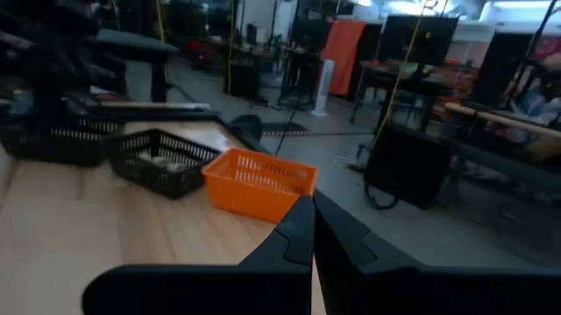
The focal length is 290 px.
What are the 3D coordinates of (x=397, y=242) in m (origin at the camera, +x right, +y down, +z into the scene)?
(0.766, 0.557, 1.899)

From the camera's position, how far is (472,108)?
7.908 feet

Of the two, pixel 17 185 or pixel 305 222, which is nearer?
pixel 305 222

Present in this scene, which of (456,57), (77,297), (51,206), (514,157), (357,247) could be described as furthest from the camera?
(456,57)

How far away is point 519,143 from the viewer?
228.3 centimetres

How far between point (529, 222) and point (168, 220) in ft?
10.60

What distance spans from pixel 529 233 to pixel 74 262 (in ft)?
10.16

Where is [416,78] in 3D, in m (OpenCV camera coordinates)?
(1.349, -0.822, 2.858)

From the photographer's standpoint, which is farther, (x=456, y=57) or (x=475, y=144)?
(x=456, y=57)

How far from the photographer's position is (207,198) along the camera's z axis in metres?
0.44

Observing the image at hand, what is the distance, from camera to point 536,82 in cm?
222.1

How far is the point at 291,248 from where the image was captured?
2.55 inches

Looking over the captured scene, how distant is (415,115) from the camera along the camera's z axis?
3.45m

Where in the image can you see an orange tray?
(259, 185)

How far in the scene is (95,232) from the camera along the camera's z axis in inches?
12.93

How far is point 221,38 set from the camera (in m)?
4.80

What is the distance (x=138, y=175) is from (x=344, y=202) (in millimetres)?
2012

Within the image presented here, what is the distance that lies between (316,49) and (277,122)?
134.9 centimetres
